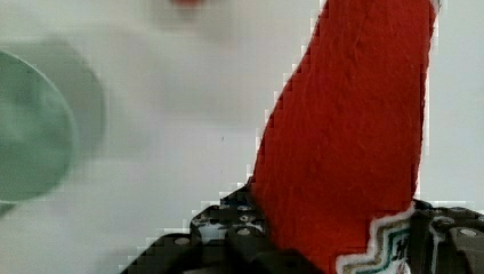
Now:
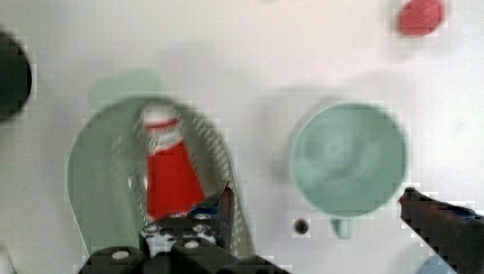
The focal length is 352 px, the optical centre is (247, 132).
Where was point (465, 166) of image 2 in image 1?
out of view
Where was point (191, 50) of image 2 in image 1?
out of view
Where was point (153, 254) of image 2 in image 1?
on the gripper
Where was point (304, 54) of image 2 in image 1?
out of view
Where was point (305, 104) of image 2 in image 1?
out of view
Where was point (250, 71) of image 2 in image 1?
out of view
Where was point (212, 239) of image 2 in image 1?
on the gripper
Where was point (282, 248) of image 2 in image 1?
out of view
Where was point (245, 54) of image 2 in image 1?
out of view
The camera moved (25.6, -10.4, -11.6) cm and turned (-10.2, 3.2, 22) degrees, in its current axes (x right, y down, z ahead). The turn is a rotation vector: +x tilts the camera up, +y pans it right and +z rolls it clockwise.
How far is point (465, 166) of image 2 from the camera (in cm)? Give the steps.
In image 1: out of view, so can't triangulate
Estimated depth ≈ 42.8 cm
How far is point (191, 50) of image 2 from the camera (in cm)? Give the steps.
In image 1: out of view, so can't triangulate
Estimated depth ≈ 43.5 cm
